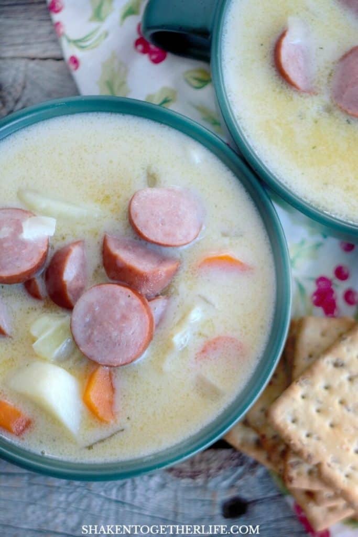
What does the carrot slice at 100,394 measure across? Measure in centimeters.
About 1.2 centimeters.
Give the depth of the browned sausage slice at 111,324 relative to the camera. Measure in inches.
About 15.0 inches from the camera.
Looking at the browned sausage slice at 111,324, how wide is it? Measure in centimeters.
Something like 3.1 centimeters.
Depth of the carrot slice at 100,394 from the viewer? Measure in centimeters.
The camera is 38.0 centimeters from the carrot slice at 100,394.
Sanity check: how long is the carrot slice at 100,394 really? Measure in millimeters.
It measures roughly 21 millimeters.
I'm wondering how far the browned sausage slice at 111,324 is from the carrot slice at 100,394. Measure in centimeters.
Best guess: 2.7 centimeters.
